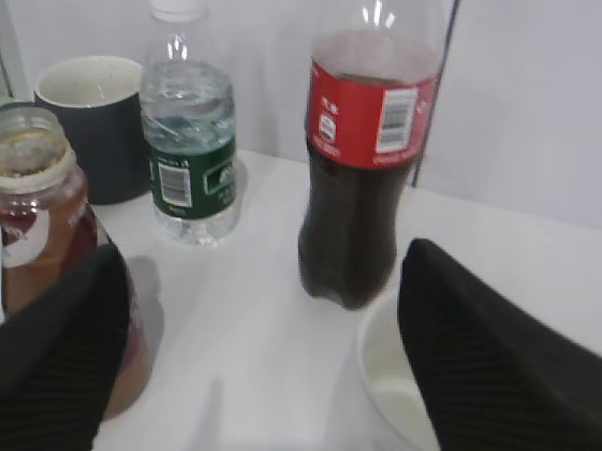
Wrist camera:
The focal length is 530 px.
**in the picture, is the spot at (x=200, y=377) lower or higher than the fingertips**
In the picture, the spot at (x=200, y=377) appears lower than the fingertips.

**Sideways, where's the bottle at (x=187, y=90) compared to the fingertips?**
Estimate: 4.2 cm left.

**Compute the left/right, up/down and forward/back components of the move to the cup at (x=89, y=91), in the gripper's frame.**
It's 13.1 cm left, 3.8 cm down and 30.2 cm forward.

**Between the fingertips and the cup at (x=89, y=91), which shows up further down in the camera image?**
In the camera image, the fingertips appear further down.

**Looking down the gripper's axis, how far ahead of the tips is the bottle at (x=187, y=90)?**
About 19.8 cm, forward only.

